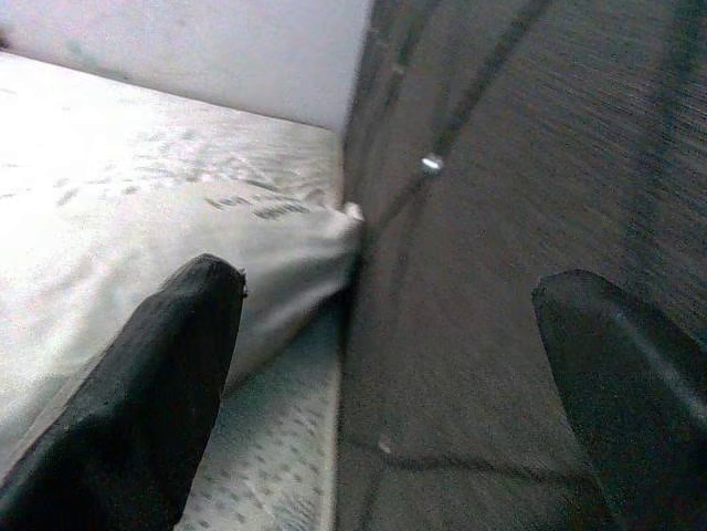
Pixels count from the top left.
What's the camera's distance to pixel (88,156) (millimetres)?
925 millimetres
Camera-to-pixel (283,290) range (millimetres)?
524 millimetres
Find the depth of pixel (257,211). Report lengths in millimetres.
584 millimetres
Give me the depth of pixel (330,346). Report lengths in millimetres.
621 millimetres
